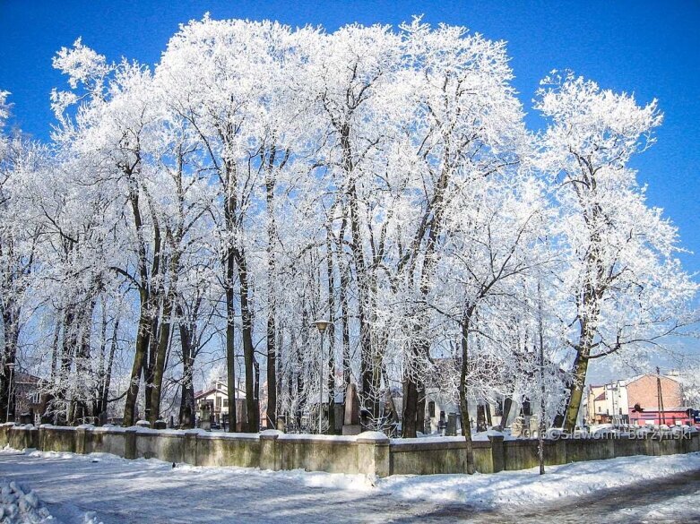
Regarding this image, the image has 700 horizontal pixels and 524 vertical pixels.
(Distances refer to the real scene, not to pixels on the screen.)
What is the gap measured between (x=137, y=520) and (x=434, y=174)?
13.9 m

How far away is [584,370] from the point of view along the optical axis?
2339cm

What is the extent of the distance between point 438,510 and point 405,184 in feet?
36.6

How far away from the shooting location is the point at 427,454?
50.5 feet

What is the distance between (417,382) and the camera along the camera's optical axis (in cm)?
1964

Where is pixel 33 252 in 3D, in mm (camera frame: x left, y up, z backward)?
(13665, 426, -28141)

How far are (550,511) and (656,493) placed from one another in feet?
13.8

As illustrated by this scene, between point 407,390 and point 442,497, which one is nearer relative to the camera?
point 442,497

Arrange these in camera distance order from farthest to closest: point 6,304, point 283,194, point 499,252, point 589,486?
point 6,304 → point 283,194 → point 499,252 → point 589,486

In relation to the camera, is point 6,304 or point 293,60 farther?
point 6,304

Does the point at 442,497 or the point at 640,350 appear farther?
the point at 640,350

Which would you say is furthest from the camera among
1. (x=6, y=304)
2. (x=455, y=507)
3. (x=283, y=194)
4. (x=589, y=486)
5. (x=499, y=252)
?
(x=6, y=304)

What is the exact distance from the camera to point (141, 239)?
24312 millimetres

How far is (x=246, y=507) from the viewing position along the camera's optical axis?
11.5 m

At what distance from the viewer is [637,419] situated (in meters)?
67.9

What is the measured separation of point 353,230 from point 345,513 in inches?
424

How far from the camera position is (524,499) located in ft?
44.9

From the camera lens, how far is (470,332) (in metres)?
18.8

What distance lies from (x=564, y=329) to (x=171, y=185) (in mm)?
15845

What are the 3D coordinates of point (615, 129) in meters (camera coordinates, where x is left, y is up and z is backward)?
(-10.22, 5.11, -25.11)

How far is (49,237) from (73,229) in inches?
89.6

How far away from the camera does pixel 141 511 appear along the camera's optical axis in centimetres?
1083

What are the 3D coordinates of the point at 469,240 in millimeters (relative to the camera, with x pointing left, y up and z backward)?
(-3488, 629, -19062)
